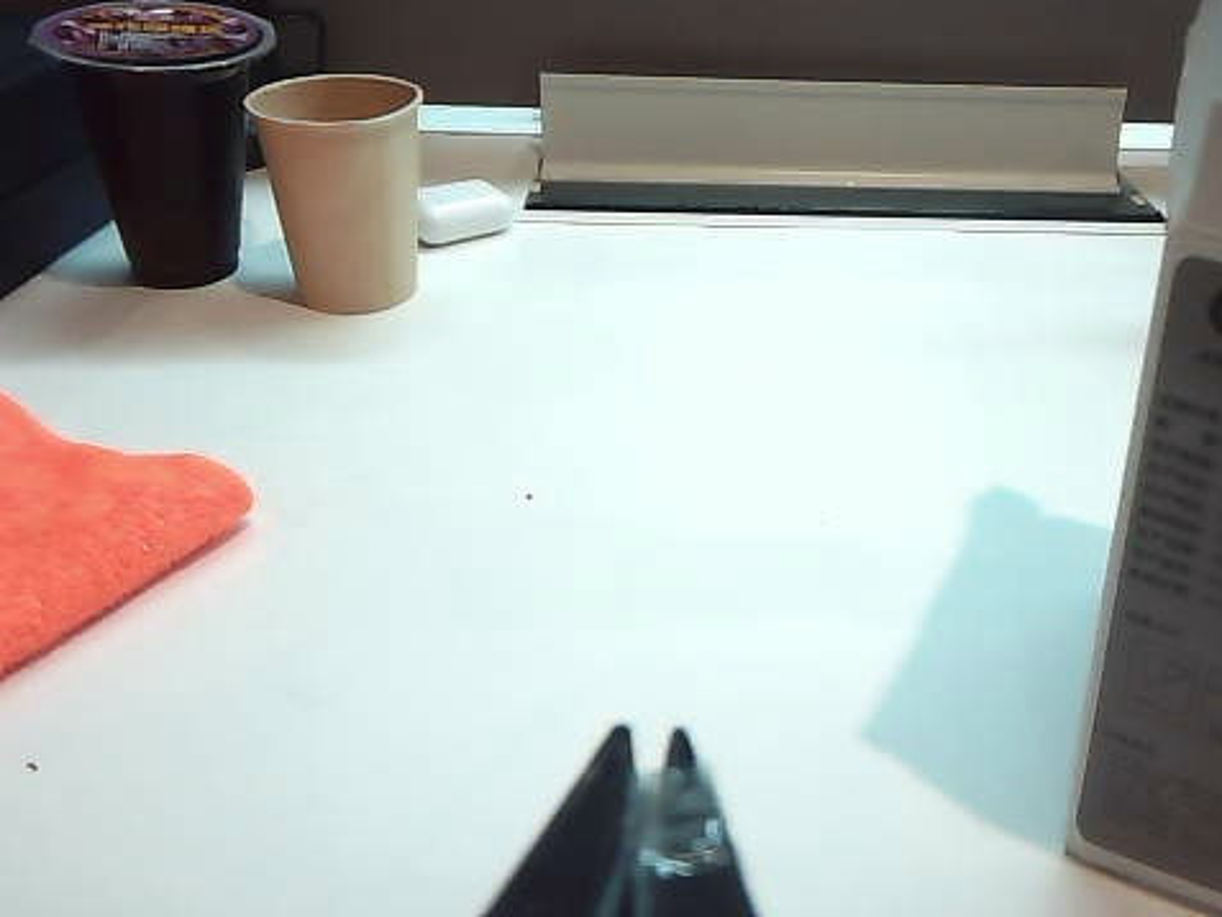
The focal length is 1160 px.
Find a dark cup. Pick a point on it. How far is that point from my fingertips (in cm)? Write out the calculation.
Where the fingertips would meet: at (645, 771), depth: about 9.5 cm
Dark cup: at (160, 65), depth: about 48.3 cm
Ahead = object depth - fingertip depth = 48.3 - 9.5 = 38.8 cm
Right of the fingertips: about -23.8 cm
Down from the fingertips: about -13.7 cm
Total distance = sqrt(ahead^2 + right^2 + down^2) = sqrt(38.8^2 + (-23.8)^2 + (-13.7)^2) = 47.5 cm
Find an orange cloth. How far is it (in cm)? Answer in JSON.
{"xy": [47, 531], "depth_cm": 35.9}
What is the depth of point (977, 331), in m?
0.541
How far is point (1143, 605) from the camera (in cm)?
24.5
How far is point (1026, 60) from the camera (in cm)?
75.5
